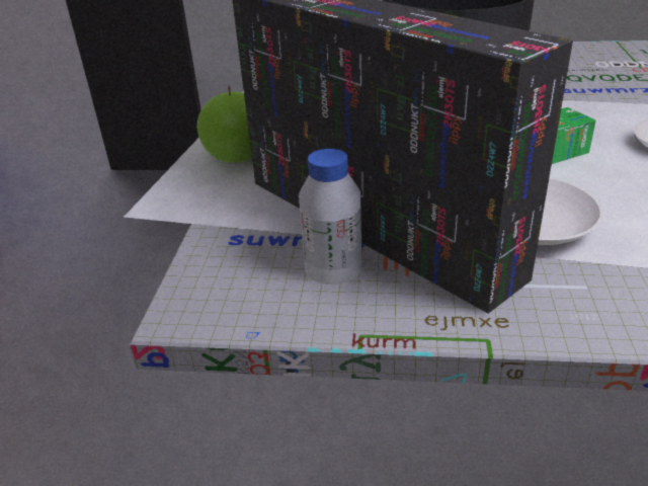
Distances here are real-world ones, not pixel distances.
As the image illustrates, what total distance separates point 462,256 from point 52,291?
1.485 metres

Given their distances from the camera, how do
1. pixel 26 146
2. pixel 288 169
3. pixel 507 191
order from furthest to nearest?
pixel 26 146, pixel 288 169, pixel 507 191

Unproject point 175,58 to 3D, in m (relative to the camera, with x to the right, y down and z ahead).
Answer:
(-0.473, -0.590, 2.008)

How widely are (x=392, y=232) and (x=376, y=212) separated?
2.2cm

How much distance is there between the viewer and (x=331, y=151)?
485 millimetres

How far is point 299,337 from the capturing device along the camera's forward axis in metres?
0.464

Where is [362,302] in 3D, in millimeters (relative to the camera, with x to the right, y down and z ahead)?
(31, 47, 494)

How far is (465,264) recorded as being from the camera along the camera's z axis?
471 mm

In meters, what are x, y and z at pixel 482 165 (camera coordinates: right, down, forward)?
(0.106, -0.052, 0.419)

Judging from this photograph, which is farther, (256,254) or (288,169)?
(288,169)

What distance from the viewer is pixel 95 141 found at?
8.170 ft

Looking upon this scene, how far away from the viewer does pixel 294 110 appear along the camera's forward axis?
55.5 centimetres

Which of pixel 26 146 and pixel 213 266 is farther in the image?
pixel 26 146

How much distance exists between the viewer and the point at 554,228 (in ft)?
1.834

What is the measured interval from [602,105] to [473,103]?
1.530ft

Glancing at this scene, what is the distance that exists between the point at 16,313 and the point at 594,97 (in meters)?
1.447

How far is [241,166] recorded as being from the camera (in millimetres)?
697

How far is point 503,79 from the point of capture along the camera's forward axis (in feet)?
1.245

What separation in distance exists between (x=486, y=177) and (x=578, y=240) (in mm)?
176

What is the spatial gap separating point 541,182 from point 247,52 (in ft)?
0.945

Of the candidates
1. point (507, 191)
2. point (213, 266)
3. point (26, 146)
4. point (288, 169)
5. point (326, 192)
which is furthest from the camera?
point (26, 146)

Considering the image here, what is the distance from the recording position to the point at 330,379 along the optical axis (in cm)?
137.8

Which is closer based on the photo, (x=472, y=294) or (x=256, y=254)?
(x=472, y=294)
